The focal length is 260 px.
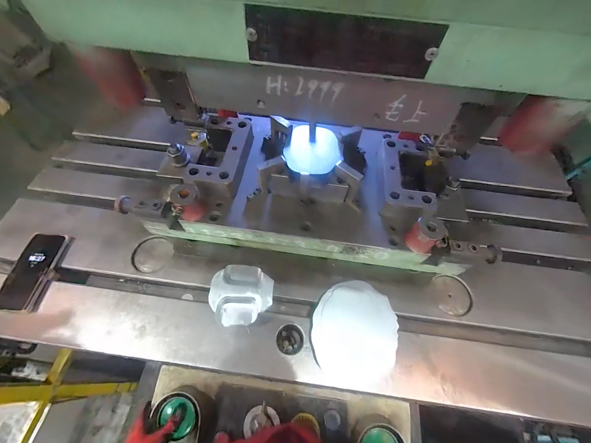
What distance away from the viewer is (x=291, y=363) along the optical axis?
0.47 m

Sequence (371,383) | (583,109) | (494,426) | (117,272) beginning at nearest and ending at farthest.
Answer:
(583,109)
(371,383)
(117,272)
(494,426)

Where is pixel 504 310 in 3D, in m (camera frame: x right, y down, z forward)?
(0.424, 0.182, 0.529)

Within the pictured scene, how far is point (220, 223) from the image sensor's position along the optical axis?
0.52m

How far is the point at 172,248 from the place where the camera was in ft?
1.88

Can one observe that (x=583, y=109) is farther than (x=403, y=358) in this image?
No

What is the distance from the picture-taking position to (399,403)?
0.50 m

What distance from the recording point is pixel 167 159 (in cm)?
58.5

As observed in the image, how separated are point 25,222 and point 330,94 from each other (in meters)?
0.71

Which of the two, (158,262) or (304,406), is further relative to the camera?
(158,262)

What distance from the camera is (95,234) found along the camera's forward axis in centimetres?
57.4

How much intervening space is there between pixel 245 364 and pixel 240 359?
1.3 centimetres

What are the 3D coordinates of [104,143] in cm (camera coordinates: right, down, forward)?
(-48.7, -19.9, 65.9)

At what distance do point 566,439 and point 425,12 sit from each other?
34.39 inches

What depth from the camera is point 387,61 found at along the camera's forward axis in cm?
21.5

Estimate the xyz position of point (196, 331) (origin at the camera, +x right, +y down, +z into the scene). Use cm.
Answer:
(-19.2, 21.3, 50.2)

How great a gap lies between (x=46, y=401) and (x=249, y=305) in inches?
27.73

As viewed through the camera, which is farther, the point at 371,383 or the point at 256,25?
the point at 371,383

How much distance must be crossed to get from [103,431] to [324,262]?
4.311 ft

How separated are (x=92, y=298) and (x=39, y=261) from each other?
0.477 feet

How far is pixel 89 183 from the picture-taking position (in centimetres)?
64.3

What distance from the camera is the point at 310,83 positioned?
0.875 feet

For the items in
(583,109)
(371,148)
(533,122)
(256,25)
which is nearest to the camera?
(256,25)
